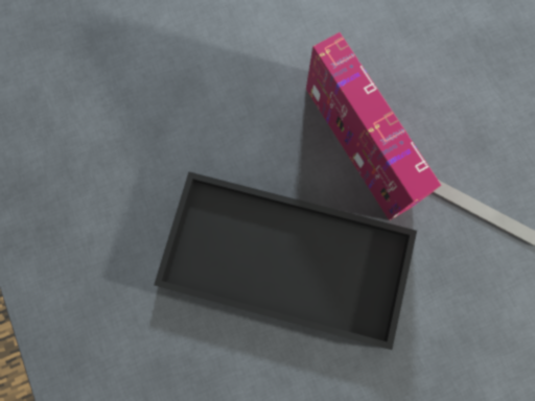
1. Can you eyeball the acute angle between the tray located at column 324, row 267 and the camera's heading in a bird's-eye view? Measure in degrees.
74°
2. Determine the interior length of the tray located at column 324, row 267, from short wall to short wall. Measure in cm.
25 cm
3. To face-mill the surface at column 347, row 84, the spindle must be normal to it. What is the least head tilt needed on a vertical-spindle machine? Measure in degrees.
0°
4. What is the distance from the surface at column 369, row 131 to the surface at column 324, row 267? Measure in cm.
17 cm
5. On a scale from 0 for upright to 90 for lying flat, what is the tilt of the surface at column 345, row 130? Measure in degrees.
0°
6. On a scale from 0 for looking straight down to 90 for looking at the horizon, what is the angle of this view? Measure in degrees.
12°
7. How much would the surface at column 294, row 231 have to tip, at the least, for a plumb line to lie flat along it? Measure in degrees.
90°
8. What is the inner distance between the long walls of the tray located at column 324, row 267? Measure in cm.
12 cm
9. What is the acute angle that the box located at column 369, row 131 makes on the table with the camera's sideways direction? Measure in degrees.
60°
